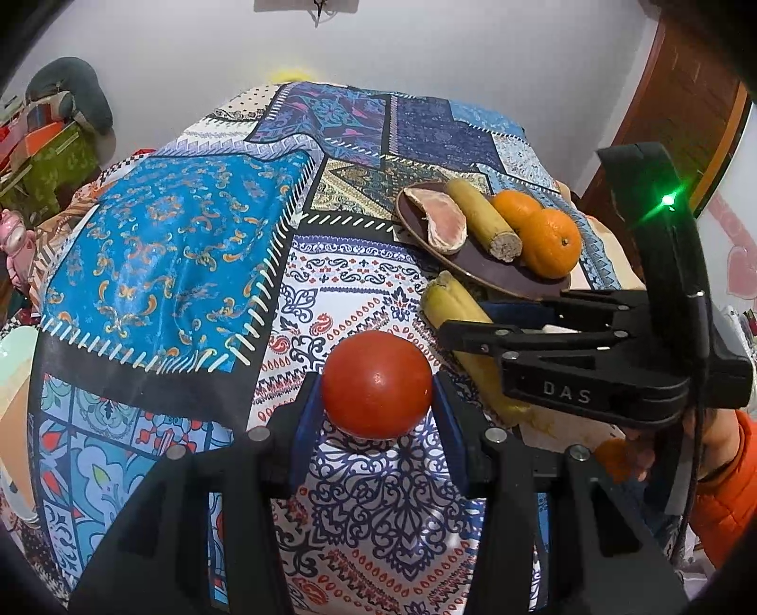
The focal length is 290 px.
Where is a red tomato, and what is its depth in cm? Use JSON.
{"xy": [377, 376], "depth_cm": 10.5}
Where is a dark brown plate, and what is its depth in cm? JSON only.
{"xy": [511, 278], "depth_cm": 24.5}
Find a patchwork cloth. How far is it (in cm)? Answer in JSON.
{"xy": [211, 274], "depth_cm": 18.8}
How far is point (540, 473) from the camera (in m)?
0.06
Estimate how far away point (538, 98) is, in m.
1.15
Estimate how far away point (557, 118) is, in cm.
126.3
